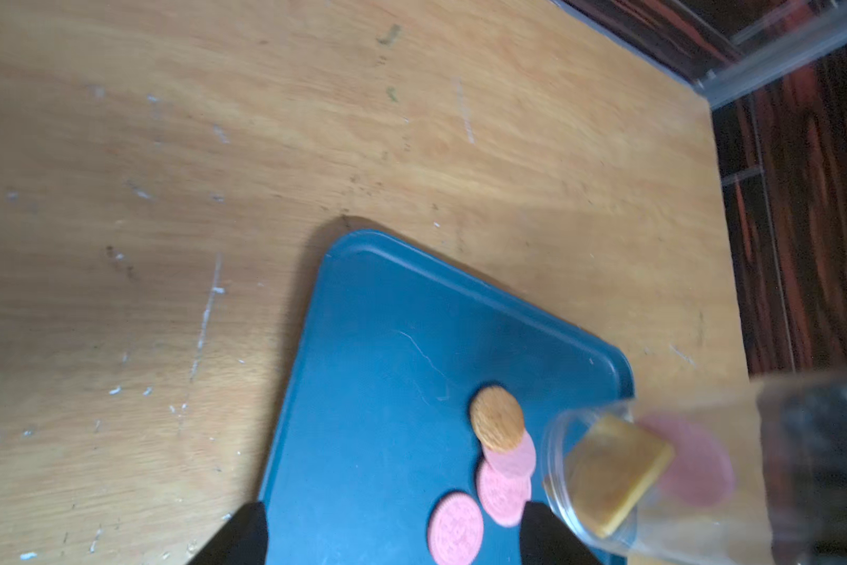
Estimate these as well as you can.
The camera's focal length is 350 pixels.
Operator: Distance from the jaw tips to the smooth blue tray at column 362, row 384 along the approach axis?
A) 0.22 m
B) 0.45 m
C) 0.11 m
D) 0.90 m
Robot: C)
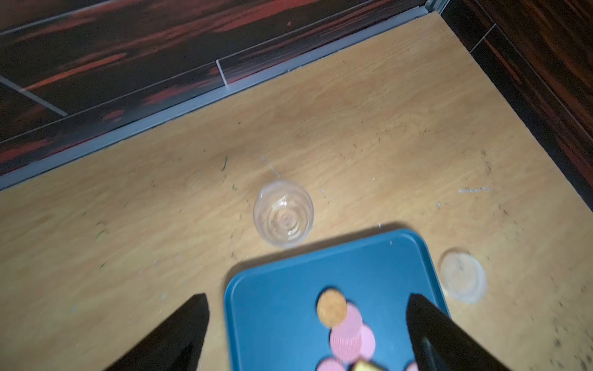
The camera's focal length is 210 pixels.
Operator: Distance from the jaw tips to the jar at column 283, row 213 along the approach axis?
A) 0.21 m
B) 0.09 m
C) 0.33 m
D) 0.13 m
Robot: A)
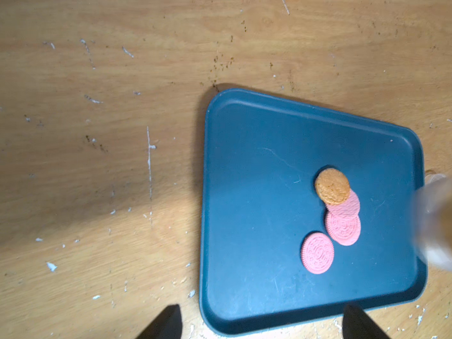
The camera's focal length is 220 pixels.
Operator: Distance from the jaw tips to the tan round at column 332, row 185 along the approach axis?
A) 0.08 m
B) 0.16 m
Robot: B)
